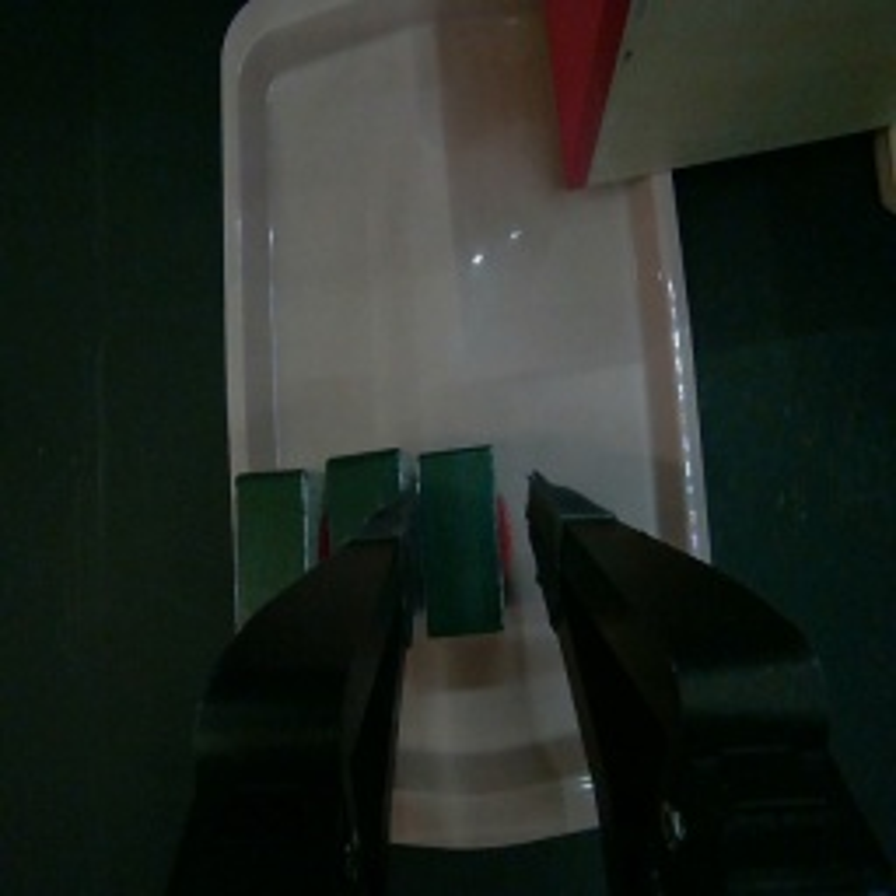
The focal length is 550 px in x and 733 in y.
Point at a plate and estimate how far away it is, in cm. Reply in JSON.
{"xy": [386, 246], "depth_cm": 18.7}
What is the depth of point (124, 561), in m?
0.185
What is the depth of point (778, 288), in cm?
17.5
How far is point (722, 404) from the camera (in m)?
0.172
